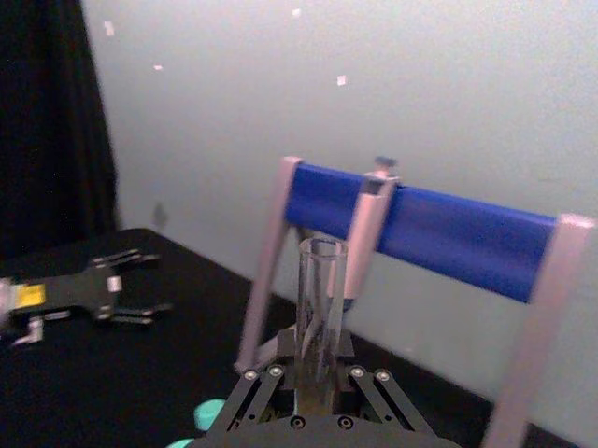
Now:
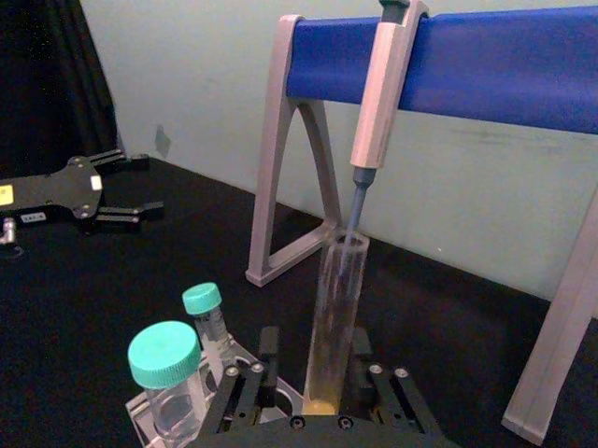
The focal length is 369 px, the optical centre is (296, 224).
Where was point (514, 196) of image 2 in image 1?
[469, 313]
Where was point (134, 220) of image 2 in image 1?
[145, 322]
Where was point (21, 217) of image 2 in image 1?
[47, 315]
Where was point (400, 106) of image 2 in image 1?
[377, 250]
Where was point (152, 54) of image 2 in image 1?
[162, 144]
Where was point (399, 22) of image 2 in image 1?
[378, 194]
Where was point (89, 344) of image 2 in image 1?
[89, 433]
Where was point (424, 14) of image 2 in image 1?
[398, 186]
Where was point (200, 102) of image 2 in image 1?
[202, 191]
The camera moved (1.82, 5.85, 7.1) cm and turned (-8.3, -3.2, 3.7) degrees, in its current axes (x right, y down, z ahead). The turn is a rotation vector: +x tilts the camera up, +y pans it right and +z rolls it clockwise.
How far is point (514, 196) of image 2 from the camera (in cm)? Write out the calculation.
In image 1: (469, 313)
Lens distortion: small
Without the rotation = (469, 313) rotated by (8.3, 3.2, -3.7) degrees = (494, 248)
Parallax in y = 248 − 196 = 52 px
Pixels from centre = 248 − 224 = 24 px
Depth = (focal length × move down − pixels from centre × move ahead) ÷ parallax = (369 × 5.85 − 24 × 7.1) ÷ 52 = (2158.65 − 170.4) ÷ 52 = 1988.25 ÷ 52 = 38.2 cm
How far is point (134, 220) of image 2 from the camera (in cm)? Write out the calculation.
In image 1: (145, 322)
Lens distortion: small
Without the rotation = (145, 322) rotated by (8.3, 3.2, -3.7) degrees = (177, 274)
Parallax in y = 274 − 220 = 54 px
Pixels from centre = 274 − 224 = 50 px
Depth = (focal length × move down − pixels from centre × move ahead) ÷ parallax = (369 × 5.85 − 50 × 7.1) ÷ 54 = (2158.65 − 355) ÷ 54 = 1803.65 ÷ 54 = 33.4 cm
